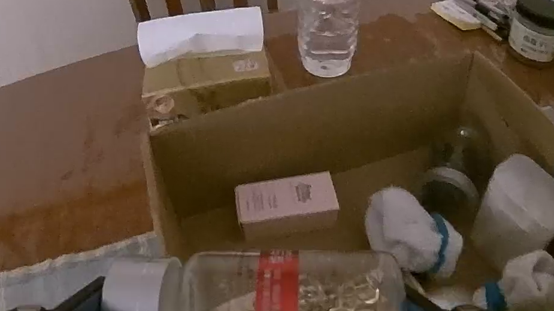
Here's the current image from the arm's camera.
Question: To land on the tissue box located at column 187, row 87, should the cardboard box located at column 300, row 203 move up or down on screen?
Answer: up

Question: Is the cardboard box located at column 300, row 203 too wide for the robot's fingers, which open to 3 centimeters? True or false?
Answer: true

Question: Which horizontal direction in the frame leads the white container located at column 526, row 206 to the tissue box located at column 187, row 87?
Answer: left

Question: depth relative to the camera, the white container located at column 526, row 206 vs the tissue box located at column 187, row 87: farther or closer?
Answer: closer

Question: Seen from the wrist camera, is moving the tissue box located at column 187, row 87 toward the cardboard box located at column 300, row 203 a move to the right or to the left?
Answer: right

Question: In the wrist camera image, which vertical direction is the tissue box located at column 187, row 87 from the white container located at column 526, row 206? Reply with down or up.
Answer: up

